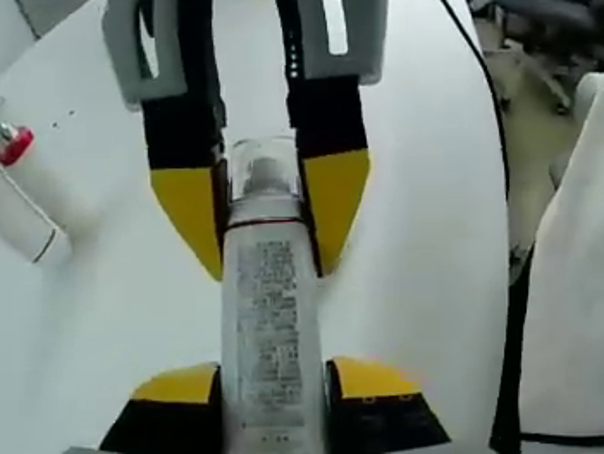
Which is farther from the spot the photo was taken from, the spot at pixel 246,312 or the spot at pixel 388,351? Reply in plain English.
Farther: the spot at pixel 388,351

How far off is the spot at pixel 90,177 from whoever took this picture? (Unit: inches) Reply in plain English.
14.6 in or so.

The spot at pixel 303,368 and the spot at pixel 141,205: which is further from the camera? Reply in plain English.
The spot at pixel 141,205 is farther.

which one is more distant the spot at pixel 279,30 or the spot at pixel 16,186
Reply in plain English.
My answer is the spot at pixel 279,30.

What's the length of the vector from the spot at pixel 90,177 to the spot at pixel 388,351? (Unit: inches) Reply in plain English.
I'd say 14.3 in.

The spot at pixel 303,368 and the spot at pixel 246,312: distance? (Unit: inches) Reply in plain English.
Roughly 0.9 in.

